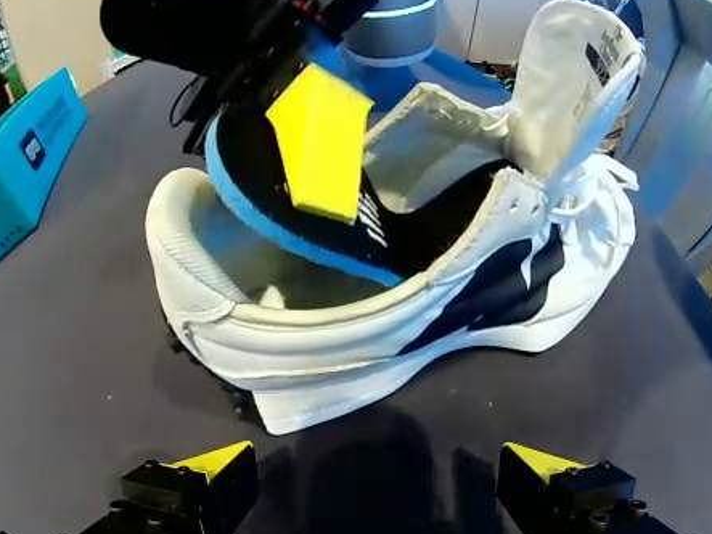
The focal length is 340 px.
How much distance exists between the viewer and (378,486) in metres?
0.140

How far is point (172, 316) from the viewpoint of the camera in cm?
10.0

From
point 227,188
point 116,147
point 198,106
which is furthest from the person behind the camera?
point 116,147

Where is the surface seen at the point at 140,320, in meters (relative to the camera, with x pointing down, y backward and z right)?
(0.031, -0.201, -0.151)

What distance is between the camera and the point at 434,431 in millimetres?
155

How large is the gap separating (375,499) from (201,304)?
0.122 metres

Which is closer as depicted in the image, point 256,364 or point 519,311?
point 256,364

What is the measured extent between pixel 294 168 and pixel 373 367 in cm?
8.7

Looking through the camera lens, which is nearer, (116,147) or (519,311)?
(519,311)

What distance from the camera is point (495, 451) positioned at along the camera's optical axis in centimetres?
14.6

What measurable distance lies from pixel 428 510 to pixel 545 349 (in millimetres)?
117

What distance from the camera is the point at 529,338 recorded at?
0.539 ft

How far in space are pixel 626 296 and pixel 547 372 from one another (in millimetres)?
106

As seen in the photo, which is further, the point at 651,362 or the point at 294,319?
the point at 651,362

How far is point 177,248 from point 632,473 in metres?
0.252

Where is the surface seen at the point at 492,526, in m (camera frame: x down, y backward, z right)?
(0.127, -0.122, 0.067)

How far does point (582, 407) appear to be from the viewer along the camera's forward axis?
15.5 centimetres

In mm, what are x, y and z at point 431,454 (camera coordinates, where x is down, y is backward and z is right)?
(93, -148, 37)

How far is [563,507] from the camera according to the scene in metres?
0.053

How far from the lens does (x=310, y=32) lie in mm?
99

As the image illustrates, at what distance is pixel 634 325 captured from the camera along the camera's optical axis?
18.4cm

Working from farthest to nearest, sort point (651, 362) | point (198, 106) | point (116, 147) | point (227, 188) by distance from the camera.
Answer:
1. point (116, 147)
2. point (651, 362)
3. point (198, 106)
4. point (227, 188)
